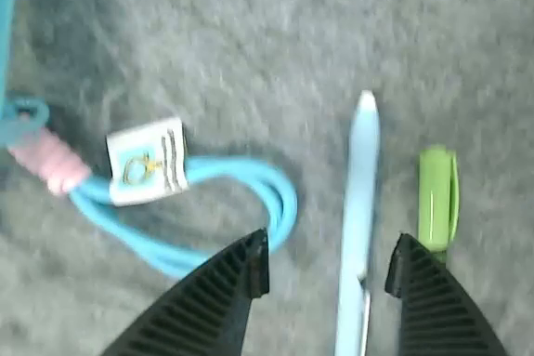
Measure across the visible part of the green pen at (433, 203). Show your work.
Actual span ≈ 1.6 cm
Edges: (419, 203), (459, 204)
Apparent span = sqrt((459 - 419)^2 + (204 - 203)^2) = 40 px
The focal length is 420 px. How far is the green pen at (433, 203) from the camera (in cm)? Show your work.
Distance = focal length * actual span / apparent span = 420 * 1.6 / 40 = 16.8 cm
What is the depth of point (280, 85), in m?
0.163
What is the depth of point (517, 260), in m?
0.185
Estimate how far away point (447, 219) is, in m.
0.167
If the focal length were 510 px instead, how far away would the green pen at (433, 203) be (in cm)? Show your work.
Distance = focal length * actual span / apparent span = 510 * 1.6 / 40 = 20.4 cm
